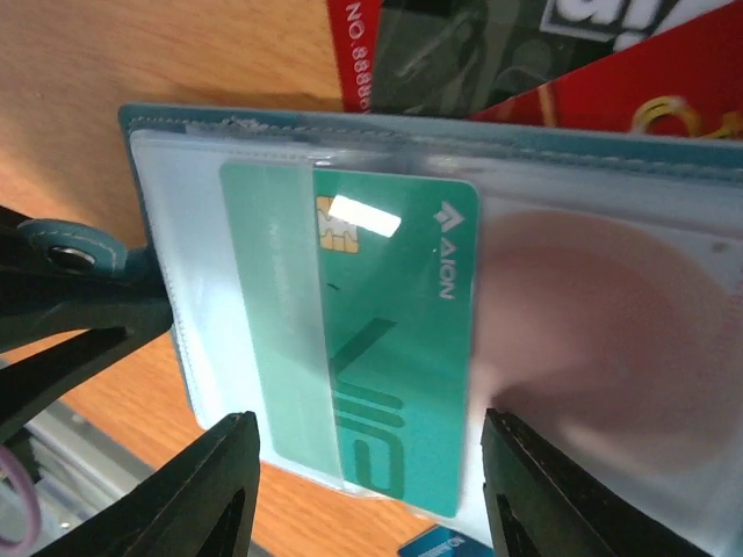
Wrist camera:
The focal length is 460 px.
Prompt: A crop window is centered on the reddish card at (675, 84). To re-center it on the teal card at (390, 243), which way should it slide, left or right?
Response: Left

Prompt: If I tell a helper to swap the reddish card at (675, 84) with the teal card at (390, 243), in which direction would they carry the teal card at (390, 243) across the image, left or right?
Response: Right

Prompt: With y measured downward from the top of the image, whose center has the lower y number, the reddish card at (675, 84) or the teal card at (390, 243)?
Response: The reddish card

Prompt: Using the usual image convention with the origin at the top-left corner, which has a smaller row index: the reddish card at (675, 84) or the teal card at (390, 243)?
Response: The reddish card

